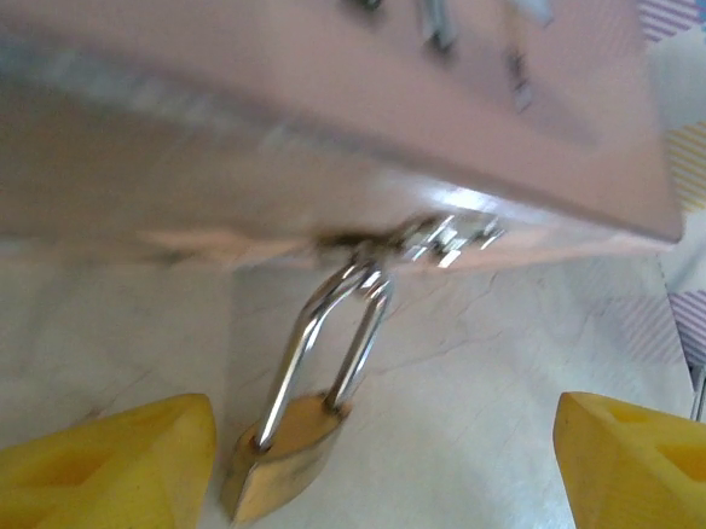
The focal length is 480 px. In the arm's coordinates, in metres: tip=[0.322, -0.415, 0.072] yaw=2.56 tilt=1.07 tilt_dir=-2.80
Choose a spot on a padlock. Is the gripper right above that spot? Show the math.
Padlock: at (284, 463)
Spot straight below the gripper: (291, 416)
Offset right in the picture ≈ -0.003 m
Offset up in the picture ≈ -0.009 m
Picture right, in the arm's axes = (cos(yaw), sin(yaw)) = (cos(2.56), sin(2.56)) = (-0.836, 0.549)
Picture up, in the arm's axes = (-sin(yaw), cos(yaw)) = (-0.549, -0.836)
Move = offset right × picture right + offset up × picture up = -0.003 × (-0.836, 0.549) + (-0.009) × (-0.549, -0.836) = (0.007, 0.006) m
New position = tip + move = (0.322, -0.415) + (0.007, 0.006) = (0.329, -0.409) m
Length of the move = √(0.007² + 0.006²) = 0.009 m
Lined up (within 0.02 m)? 0.009 < 0.02, so yes
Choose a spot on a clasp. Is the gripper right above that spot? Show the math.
Clasp: at (417, 237)
Spot straight below the gripper: (291, 416)
Offset right in the picture ≈ -0.019 m (measured in the arm's xy plane; from this camera angle, the point appears right of the landing spot)
Offset up in the picture ≈ 0.028 m
Picture right, in the arm's axes = (cos(yaw), sin(yaw)) = (cos(2.56), sin(2.56)) = (-0.836, 0.549)
Picture up, in the arm's axes = (-sin(yaw), cos(yaw)) = (-0.549, -0.836)
Move = offset right × picture right + offset up × picture up = -0.019 × (-0.836, 0.549) + 0.028 × (-0.549, -0.836) = (0.001, -0.034) m
New position = tip + move = (0.322, -0.415) + (0.001, -0.034) = (0.323, -0.449) m
Length of the move = √(0.001² + (-0.034)²) = 0.034 m
Lined up (within 0.02 m)? 0.034 ≥ 0.02, so no
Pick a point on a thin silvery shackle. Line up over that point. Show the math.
Thin silvery shackle: at (333, 336)
Spot straight below the gripper: (291, 416)
Offset right in the picture ≈ 0.029 m
Offset up in the picture ≈ 0.023 m
Picture right, in the arm's axes = (cos(yaw), sin(yaw)) = (cos(2.56), sin(2.56)) = (-0.836, 0.549)
Picture up, in the arm's axes = (-sin(yaw), cos(yaw)) = (-0.549, -0.836)
Move = offset right × picture right + offset up × picture up = 0.029 × (-0.836, 0.549) + 0.023 × (-0.549, -0.836) = (-0.037, -0.003) m
New position = tip + move = (0.322, -0.415) + (-0.037, -0.003) = (0.285, -0.418) m
Length of the move = √((-0.037)² + (-0.003)²) = 0.037 m
Lined up to begin with (within 0.02 m)? 0.037 ≥ 0.02, so no
